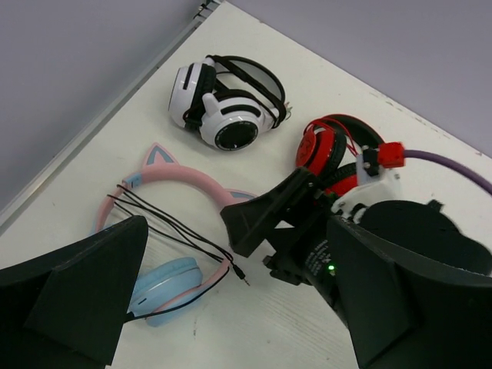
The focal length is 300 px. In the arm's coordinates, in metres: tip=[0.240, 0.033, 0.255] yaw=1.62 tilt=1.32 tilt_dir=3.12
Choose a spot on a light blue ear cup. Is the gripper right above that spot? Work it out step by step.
Light blue ear cup: at (156, 287)
Where the gripper would land: (197, 279)
Offset right in the image ≈ -0.042 m
Offset up in the image ≈ -0.012 m
Image right, in the arm's axes = (cos(yaw), sin(yaw)) = (cos(1.62), sin(1.62)) = (-0.049, 0.999)
Image up, in the arm's axes = (-sin(yaw), cos(yaw)) = (-0.999, -0.049)
Move = offset right · image right + offset up · image up = -0.042 · (-0.049, 0.999) + (-0.012) · (-0.999, -0.049) = (0.014, -0.041) m
New position = tip + move = (0.240, 0.033) + (0.014, -0.041) = (0.254, -0.008) m
Length of the move = √(0.014² + (-0.041)²) = 0.043 m
Lined up (within 0.02 m)? 0.043 ≥ 0.02, so no
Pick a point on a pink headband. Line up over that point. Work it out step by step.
Pink headband: at (161, 167)
Where the gripper would land: (197, 279)
Offset right in the image ≈ -0.055 m
Offset up in the image ≈ 0.154 m
Image right, in the arm's axes = (cos(yaw), sin(yaw)) = (cos(1.62), sin(1.62)) = (-0.049, 0.999)
Image up, in the arm's axes = (-sin(yaw), cos(yaw)) = (-0.999, -0.049)
Move = offset right · image right + offset up · image up = -0.055 · (-0.049, 0.999) + 0.154 · (-0.999, -0.049) = (-0.151, -0.062) m
New position = tip + move = (0.240, 0.033) + (-0.151, -0.062) = (0.089, -0.029) m
Length of the move = √((-0.151)² + (-0.062)²) = 0.163 m
Lined up before moving (within 0.02 m)? 0.163 ≥ 0.02, so no
